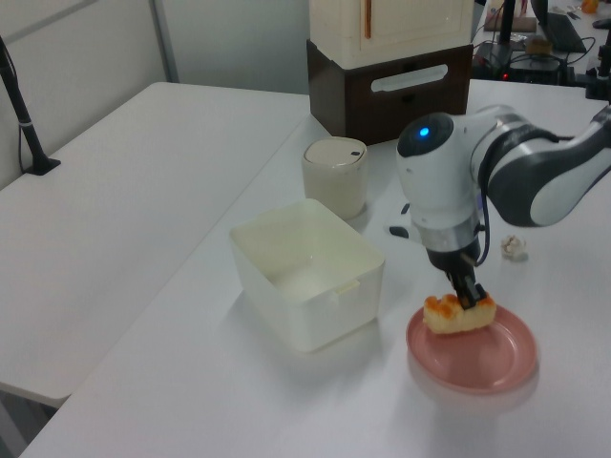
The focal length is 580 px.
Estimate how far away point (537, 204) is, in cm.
64.0
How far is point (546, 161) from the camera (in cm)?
63.4
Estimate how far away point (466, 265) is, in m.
0.81
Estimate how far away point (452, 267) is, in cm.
81.7
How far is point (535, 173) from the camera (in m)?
0.63
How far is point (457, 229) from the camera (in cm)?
75.3
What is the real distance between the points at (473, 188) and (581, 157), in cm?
14.6
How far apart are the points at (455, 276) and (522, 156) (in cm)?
25.3
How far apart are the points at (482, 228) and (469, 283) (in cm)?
10.2
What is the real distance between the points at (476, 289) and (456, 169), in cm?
23.2
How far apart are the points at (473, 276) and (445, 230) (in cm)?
11.8
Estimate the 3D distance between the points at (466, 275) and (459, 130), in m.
0.24
